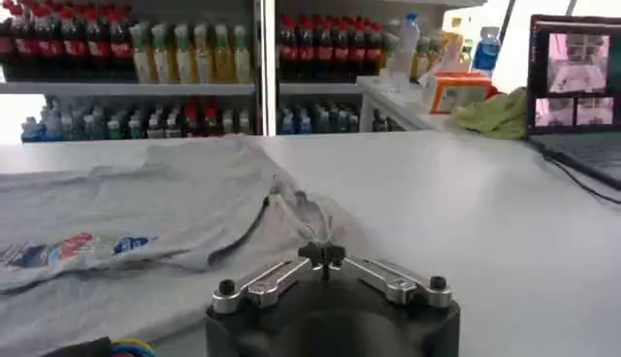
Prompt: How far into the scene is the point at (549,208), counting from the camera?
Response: 44.0 centimetres

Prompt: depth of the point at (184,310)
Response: 25.8 centimetres

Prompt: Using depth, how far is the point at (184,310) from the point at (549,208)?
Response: 47.3 centimetres

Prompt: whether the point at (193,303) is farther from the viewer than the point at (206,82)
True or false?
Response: False

